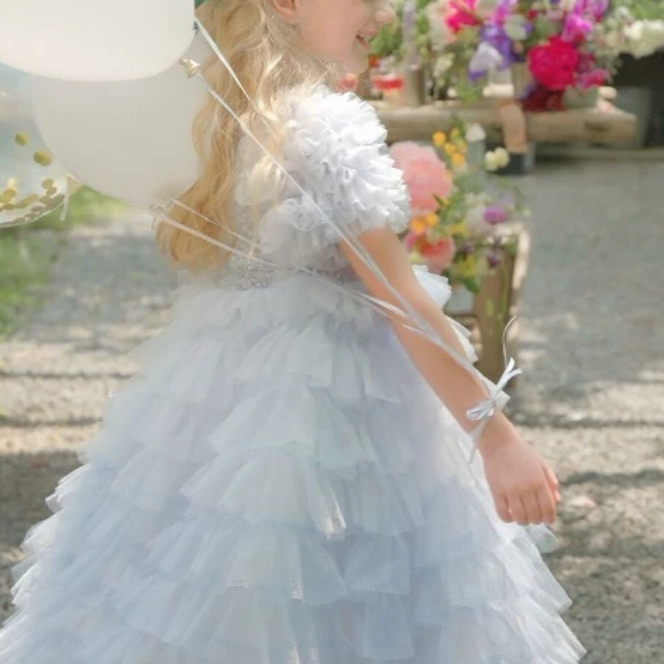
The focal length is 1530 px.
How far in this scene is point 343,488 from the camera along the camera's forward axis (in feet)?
6.04

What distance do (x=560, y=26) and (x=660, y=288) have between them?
3055 mm

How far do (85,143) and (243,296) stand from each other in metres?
0.29

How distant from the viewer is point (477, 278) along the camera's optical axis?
4396mm

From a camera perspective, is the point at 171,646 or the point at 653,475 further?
the point at 653,475

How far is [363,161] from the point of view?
1838mm

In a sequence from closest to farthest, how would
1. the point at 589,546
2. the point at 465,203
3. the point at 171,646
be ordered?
the point at 171,646
the point at 589,546
the point at 465,203

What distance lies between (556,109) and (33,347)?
238 cm

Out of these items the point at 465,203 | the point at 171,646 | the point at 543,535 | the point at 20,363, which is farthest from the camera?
the point at 20,363

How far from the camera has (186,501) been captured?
190cm

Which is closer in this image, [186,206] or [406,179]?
[186,206]

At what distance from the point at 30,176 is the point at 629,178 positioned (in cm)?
873

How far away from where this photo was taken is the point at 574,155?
1161 cm

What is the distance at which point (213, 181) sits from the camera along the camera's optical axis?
77.4 inches

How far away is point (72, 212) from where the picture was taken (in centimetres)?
937

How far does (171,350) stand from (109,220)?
7400 millimetres

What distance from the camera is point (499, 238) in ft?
14.6

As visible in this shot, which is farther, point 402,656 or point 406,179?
point 406,179

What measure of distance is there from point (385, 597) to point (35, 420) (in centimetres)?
309

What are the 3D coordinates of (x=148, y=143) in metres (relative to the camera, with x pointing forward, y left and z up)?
(1.98, 0.24, 0.24)

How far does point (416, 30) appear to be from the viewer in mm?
4416

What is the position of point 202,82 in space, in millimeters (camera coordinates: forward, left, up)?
(1920, 163, 314)

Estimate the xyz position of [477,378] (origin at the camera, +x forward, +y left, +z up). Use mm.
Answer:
(1830, -174, -56)
